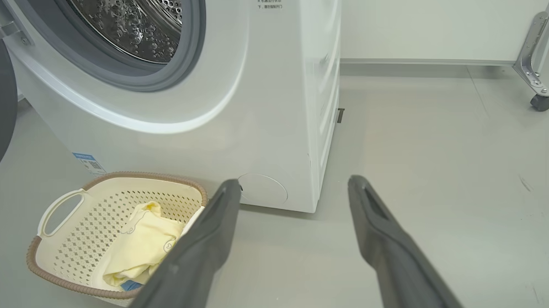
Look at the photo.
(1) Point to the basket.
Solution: (147, 176)
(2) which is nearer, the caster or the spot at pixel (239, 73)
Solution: The spot at pixel (239, 73)
